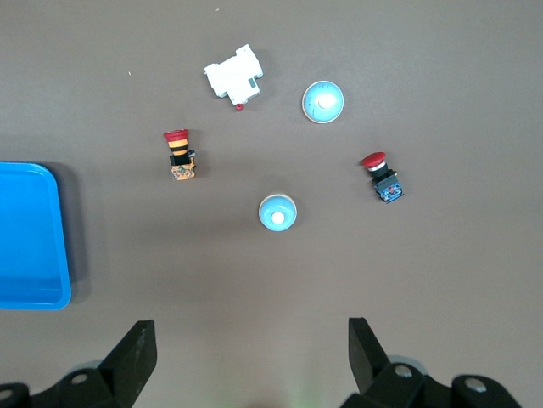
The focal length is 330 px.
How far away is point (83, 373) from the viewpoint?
104 mm

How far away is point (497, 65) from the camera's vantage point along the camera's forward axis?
49.8 cm

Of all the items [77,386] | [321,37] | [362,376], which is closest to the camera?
[77,386]

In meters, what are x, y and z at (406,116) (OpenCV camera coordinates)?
(0.212, -0.142, 0.520)

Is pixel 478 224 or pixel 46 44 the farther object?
pixel 478 224

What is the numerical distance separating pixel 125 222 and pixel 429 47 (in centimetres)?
57.1

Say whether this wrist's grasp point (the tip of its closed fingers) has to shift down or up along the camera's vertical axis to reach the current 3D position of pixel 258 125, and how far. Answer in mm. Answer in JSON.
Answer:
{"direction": "up", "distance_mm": 188}

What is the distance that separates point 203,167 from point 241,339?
1.099 feet

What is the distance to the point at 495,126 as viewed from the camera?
52.0 cm

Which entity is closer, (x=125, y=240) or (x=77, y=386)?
(x=77, y=386)

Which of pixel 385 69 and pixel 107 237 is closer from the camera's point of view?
pixel 385 69

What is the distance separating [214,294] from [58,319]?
12.17 inches

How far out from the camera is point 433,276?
58.7cm

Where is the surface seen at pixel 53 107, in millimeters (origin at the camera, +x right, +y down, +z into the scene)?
(-357, -158, 527)

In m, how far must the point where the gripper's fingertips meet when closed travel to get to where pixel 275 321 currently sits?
0.48

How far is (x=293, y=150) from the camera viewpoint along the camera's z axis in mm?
538

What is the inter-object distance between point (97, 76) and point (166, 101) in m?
0.12

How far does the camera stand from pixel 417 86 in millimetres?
509

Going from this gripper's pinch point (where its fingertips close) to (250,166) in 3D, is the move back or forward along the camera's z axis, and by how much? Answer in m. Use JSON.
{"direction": "forward", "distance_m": 0.382}

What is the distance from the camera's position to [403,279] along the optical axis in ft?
1.94

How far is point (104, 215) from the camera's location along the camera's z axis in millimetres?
571

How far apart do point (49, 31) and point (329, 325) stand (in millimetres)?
676

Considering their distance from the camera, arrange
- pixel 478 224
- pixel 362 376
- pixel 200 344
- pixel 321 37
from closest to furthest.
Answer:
pixel 362 376, pixel 321 37, pixel 478 224, pixel 200 344

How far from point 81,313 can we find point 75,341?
0.07 m

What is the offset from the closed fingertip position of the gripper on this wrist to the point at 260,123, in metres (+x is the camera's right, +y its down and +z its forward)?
(-0.011, -0.191, 0.365)

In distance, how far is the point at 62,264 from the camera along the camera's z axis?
21.99 inches

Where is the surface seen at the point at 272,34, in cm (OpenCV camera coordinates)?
(-0.1, -25.9, 49.5)
